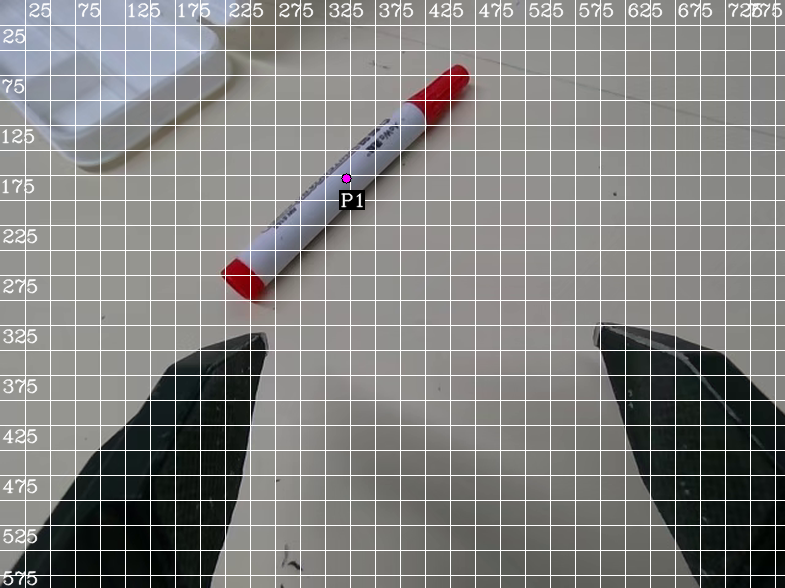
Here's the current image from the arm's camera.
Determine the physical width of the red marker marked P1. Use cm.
1.4 cm
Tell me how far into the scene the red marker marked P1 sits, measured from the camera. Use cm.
17.4 cm
